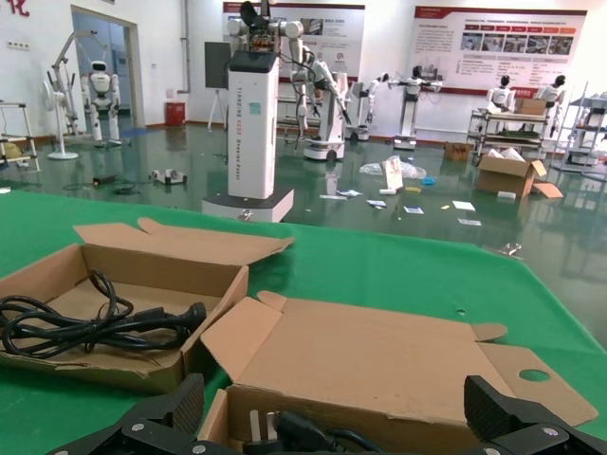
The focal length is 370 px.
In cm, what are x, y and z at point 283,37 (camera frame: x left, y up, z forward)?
(16.0, 137.4, 263.7)

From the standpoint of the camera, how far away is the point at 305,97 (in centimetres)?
296.5

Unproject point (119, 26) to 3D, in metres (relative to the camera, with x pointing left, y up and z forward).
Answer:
(3.102, 3.391, 6.110)

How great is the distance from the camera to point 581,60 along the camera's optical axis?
567.8 cm

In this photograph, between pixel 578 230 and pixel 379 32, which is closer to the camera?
pixel 578 230

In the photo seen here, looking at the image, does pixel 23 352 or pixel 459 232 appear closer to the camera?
pixel 23 352

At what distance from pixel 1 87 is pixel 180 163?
2.220m

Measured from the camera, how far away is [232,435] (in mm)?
288

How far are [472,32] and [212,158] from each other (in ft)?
15.361

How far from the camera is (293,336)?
15.46 inches

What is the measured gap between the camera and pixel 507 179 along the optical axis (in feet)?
14.327

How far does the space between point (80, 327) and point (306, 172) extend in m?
4.677

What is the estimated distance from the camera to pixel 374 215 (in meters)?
3.450

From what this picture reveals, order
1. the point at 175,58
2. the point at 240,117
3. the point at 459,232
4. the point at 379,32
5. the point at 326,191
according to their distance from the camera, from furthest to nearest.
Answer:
the point at 175,58 > the point at 379,32 > the point at 326,191 > the point at 459,232 > the point at 240,117

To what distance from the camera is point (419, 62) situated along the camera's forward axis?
6319 millimetres

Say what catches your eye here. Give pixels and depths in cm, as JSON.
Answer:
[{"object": "plug", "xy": [294, 432], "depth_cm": 25.4}, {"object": "tall lid", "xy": [378, 360], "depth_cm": 36.4}]

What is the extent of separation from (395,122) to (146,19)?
4.616 meters

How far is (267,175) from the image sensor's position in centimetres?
269.8
